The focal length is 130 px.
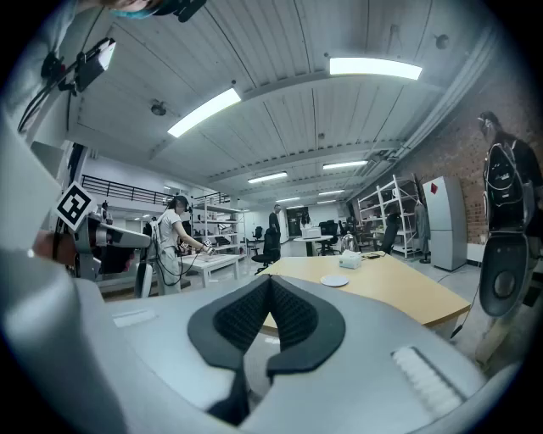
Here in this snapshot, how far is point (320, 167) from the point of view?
391.5cm

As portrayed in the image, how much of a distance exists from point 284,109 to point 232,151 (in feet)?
4.91

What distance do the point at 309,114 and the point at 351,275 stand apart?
236.1 centimetres

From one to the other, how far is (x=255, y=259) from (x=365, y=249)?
3.52 metres

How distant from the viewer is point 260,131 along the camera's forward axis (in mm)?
2205

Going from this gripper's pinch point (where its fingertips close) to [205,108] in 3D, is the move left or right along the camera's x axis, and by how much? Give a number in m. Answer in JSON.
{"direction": "left", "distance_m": 0.773}

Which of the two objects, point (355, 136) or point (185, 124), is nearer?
point (185, 124)

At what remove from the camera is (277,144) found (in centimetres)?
264.3

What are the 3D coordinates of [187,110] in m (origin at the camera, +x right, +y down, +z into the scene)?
(-1.257, -1.534, 1.426)

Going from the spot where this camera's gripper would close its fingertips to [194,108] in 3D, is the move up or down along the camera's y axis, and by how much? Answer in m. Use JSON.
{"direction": "up", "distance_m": 1.294}

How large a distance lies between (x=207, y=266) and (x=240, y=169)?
2.98 meters

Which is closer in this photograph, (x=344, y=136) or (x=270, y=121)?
(x=270, y=121)

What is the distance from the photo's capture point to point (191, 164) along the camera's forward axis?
9.705 ft

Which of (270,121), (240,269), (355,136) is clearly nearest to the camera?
(270,121)

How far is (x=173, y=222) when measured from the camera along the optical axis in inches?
47.77

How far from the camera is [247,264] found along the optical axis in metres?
3.93

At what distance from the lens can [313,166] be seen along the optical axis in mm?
3837

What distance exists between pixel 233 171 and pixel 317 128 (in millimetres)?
2504

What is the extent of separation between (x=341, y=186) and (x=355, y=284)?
5.57 meters

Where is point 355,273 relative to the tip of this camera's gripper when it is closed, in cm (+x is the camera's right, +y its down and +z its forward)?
(51.9, 31.8, 54.7)

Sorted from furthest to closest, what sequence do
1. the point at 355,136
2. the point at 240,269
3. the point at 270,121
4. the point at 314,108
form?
the point at 240,269 > the point at 355,136 > the point at 270,121 > the point at 314,108

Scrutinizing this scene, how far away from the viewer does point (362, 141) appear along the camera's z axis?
2.51m

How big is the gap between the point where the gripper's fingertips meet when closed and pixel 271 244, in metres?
3.06

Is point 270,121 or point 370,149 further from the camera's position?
point 370,149

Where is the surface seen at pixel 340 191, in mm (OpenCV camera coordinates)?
(2994, -913, 5123)

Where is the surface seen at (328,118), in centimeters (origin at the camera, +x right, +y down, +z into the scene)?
(103.1, -169.2, 189.3)

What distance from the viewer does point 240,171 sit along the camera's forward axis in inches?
138.73
